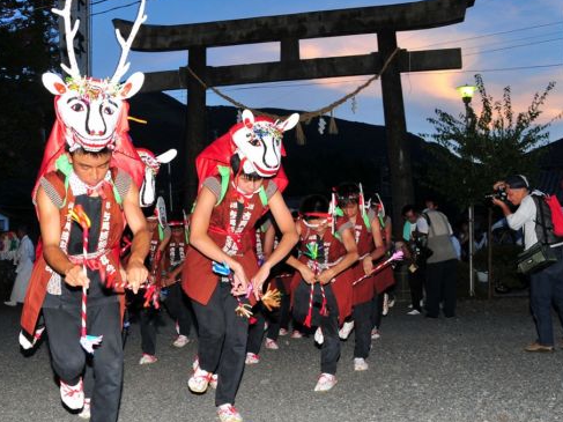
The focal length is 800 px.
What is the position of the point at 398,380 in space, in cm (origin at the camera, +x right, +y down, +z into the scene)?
(108, 157, 744)

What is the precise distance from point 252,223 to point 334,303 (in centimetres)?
153

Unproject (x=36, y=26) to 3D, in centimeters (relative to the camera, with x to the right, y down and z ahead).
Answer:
(-769, -580, 2515)

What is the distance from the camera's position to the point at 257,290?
572 centimetres

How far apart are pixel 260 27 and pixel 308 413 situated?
13.0m

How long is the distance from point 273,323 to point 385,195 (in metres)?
67.4

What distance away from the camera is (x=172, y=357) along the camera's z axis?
912 centimetres

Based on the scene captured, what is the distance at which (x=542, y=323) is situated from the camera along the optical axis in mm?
8891

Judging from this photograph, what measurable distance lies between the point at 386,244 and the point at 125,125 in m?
4.87

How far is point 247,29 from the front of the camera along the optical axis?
706 inches

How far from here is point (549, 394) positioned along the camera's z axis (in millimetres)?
6628

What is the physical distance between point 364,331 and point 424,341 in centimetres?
246

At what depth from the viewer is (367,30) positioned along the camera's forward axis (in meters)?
17.4

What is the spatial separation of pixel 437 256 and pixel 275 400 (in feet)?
23.2

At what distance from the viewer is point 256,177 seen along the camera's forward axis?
19.5 ft

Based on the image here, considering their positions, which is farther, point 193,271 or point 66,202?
point 193,271

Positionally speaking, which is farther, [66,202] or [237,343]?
[237,343]

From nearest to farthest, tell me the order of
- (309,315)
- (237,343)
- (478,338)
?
(237,343)
(309,315)
(478,338)

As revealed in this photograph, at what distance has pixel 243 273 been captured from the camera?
5594 millimetres

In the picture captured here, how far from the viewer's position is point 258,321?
8.63 meters

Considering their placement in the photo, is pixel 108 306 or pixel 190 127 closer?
pixel 108 306

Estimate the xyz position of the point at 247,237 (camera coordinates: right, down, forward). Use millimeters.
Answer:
(-251, 199, 5993)

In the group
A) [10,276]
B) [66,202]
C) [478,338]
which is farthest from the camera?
[10,276]
